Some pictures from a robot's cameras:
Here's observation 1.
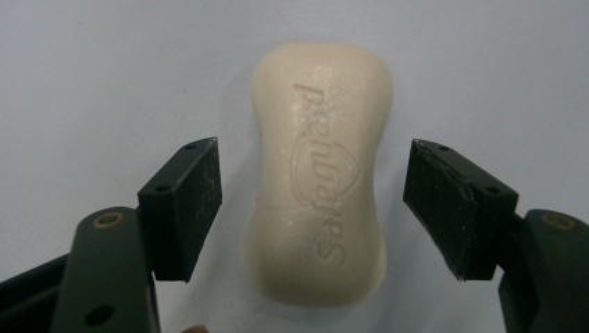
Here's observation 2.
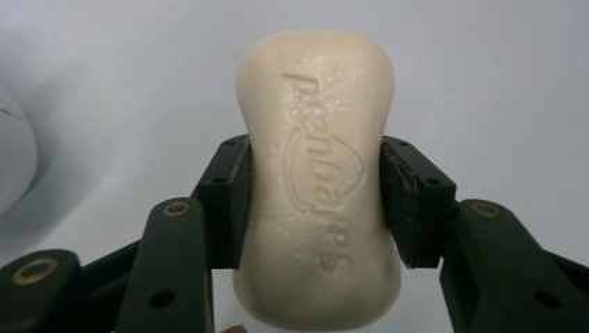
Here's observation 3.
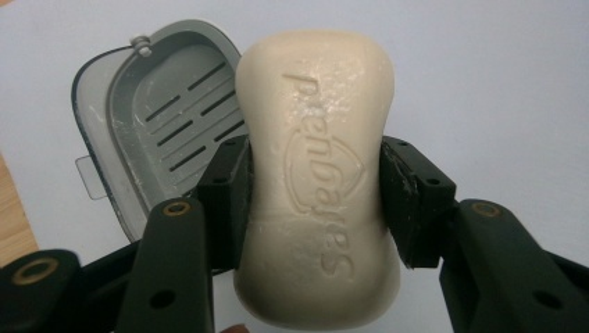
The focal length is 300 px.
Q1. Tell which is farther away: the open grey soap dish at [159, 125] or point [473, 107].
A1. point [473, 107]

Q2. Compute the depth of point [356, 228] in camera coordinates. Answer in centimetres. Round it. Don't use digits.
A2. nine centimetres

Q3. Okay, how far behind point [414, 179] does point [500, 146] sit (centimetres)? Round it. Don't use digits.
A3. eleven centimetres

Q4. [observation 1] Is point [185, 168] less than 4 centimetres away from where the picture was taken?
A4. nope

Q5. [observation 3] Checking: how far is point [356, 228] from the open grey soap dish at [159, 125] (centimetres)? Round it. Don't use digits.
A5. thirteen centimetres

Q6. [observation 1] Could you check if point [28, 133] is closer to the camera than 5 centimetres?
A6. nope

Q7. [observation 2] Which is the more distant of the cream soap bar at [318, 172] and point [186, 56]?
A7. point [186, 56]

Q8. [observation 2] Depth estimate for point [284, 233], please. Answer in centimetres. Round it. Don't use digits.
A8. nine centimetres

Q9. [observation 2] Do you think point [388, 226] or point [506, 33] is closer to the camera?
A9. point [388, 226]

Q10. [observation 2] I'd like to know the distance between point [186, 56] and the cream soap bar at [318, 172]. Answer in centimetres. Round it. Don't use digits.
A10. fourteen centimetres

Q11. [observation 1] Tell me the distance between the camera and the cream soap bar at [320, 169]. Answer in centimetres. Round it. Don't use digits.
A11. ten centimetres

